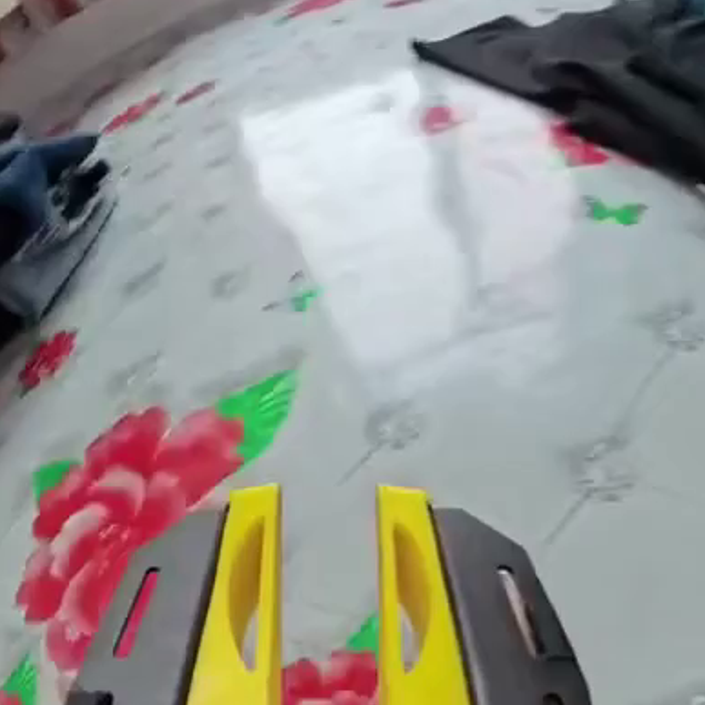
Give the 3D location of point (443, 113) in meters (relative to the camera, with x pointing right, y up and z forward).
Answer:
(0.095, 0.251, 0.519)

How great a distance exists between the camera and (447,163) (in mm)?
449

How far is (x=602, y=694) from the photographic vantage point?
0.541ft

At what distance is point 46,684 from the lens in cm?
22.7

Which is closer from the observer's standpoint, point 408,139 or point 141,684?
point 141,684

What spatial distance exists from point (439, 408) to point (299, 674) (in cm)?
15.7

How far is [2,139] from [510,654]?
0.681 meters

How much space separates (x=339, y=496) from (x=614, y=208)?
0.290 meters

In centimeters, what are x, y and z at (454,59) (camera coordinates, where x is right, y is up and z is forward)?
(12.7, 36.5, 59.4)

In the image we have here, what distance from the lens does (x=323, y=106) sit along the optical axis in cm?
61.8

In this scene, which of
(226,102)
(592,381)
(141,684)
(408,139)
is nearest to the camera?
(141,684)

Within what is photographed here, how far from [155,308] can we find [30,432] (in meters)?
0.155

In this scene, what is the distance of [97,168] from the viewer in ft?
1.995

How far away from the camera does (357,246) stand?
15.70 inches

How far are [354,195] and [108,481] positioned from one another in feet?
1.011

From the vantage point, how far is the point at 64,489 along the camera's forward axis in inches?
12.92

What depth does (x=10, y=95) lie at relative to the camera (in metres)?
1.296

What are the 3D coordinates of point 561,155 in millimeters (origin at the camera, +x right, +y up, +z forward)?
(176, 175, 418)

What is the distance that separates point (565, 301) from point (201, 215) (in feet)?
1.209

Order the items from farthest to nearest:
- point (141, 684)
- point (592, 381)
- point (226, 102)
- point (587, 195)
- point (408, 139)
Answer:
1. point (226, 102)
2. point (408, 139)
3. point (587, 195)
4. point (592, 381)
5. point (141, 684)

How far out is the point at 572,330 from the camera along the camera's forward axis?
0.293m

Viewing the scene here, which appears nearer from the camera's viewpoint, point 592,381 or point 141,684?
point 141,684
